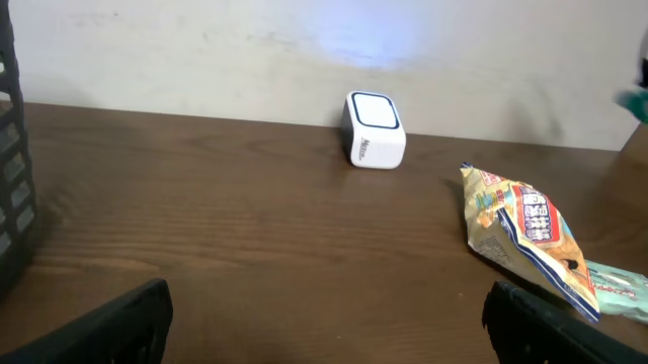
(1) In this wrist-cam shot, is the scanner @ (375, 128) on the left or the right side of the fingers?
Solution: Right
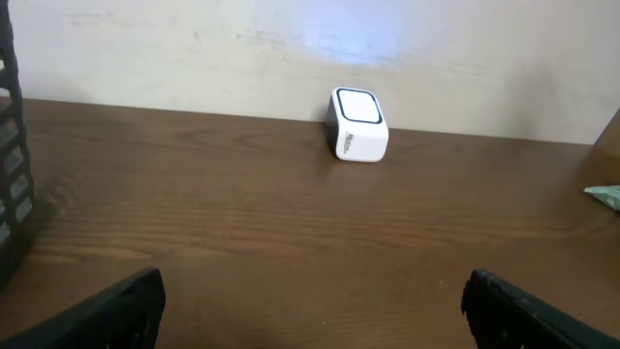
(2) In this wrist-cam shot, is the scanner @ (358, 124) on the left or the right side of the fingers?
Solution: Right
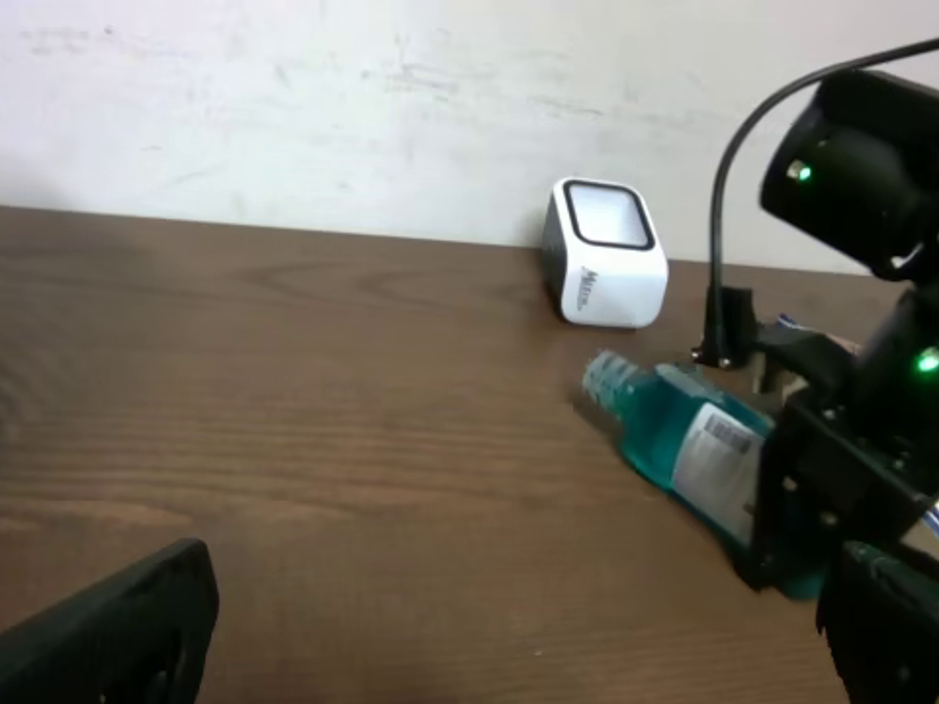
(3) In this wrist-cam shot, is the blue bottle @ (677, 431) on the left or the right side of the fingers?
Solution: Right
